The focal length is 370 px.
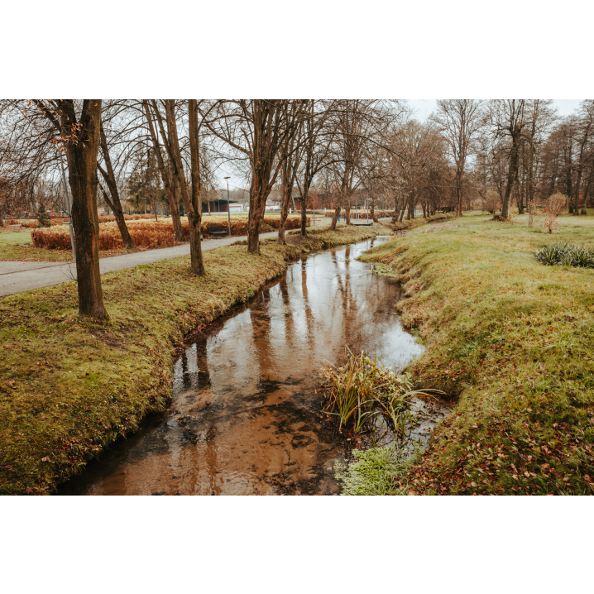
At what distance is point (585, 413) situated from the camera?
373 centimetres

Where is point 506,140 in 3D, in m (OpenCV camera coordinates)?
(18.86, -14.10, 32.84)

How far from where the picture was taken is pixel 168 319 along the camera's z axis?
8.40 meters

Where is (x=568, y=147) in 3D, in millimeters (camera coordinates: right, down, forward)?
(27724, -15234, 37250)

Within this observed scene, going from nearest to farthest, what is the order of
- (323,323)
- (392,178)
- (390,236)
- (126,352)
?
(126,352)
(323,323)
(392,178)
(390,236)

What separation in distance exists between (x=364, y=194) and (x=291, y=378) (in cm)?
1737

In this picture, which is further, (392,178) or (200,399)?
(392,178)

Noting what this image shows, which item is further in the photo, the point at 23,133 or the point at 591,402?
the point at 23,133

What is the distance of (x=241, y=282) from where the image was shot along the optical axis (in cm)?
1262

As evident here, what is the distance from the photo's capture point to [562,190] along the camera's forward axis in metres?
41.5

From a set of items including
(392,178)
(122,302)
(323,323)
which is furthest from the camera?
(392,178)

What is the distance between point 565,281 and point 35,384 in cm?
942

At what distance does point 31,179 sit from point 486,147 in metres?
35.5

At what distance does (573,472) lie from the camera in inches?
129

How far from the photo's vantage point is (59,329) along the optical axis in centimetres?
621

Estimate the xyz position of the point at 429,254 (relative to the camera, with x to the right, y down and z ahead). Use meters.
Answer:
(5.40, -1.73, 14.85)

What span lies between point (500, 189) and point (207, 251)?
139 ft

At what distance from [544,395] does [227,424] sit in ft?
13.3

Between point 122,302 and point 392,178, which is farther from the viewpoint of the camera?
point 392,178

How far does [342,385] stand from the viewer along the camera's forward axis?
5.62 m

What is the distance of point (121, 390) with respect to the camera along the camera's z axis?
17.5ft

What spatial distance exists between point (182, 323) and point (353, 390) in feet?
15.9

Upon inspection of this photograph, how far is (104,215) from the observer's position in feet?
144
